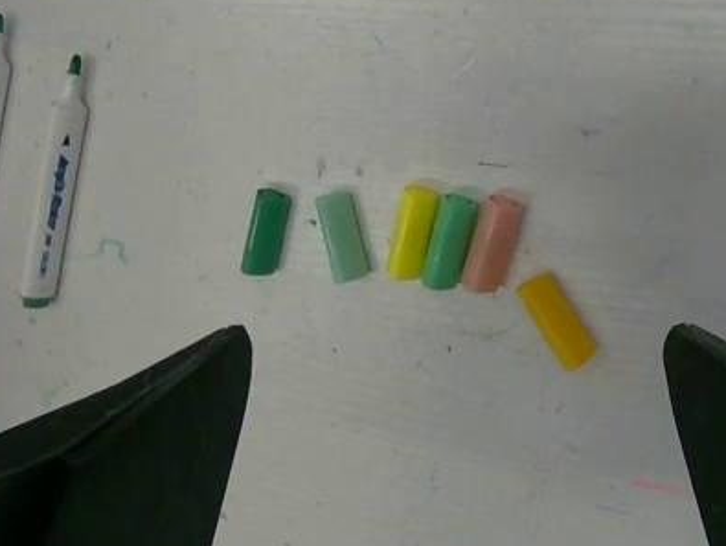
Query: Tell me which of point (204, 179) and point (403, 199) is more distant from the lens.
A) point (204, 179) B) point (403, 199)
Result: A
Query: Depth estimate for point (554, 353), please.
A) 12.8 cm B) 3.8 cm C) 23.4 cm D) 7.0 cm
Result: C
Query: Quick one: depth of point (715, 59)?
A) 75.7 cm B) 37.7 cm C) 18.8 cm D) 151.9 cm
Result: C
Query: What's the camera depth reading for point (225, 254)?
A) 28.7 cm B) 55.8 cm
Result: A
Query: Which has the larger distance to the camera, point (181, 473) or point (636, 103)?
A) point (181, 473) B) point (636, 103)
Result: B
Query: How far are point (636, 103) and point (554, 353) from each other?
A) 12.0 cm B) 8.5 cm
Result: B
